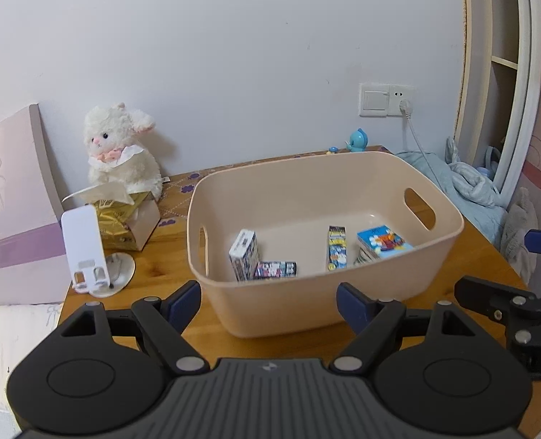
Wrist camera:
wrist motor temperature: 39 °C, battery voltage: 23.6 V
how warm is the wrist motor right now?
39 °C
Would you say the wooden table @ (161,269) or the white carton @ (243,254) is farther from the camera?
That's the wooden table.
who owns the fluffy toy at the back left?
i can't tell who owns it from a photo.
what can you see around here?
a bin with small packages, a plush toy, a wooden table, a wall socket and some cloth
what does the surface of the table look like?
it's brown with a visible wood grain.
